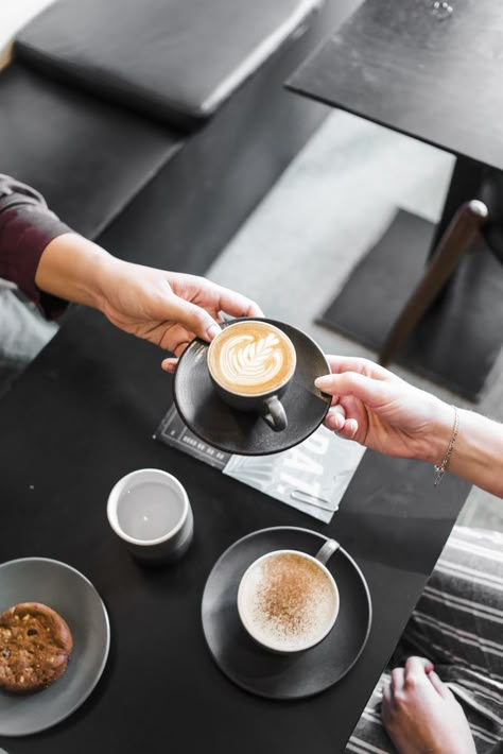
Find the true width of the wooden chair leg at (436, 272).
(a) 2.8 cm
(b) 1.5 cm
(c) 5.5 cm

(a)

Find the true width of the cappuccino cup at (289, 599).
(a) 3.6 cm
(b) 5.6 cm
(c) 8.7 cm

(c)

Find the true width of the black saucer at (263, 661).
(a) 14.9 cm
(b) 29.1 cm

(a)

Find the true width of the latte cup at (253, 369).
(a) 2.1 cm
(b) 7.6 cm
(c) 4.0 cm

(b)

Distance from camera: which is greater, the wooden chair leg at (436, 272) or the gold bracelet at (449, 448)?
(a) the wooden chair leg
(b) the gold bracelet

(a)

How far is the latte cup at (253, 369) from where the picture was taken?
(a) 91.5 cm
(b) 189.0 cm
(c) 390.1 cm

(a)

